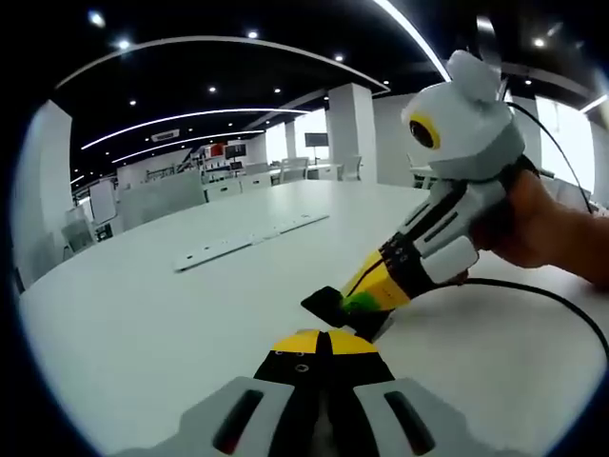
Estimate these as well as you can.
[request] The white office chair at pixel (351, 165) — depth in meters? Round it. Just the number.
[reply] 3.39
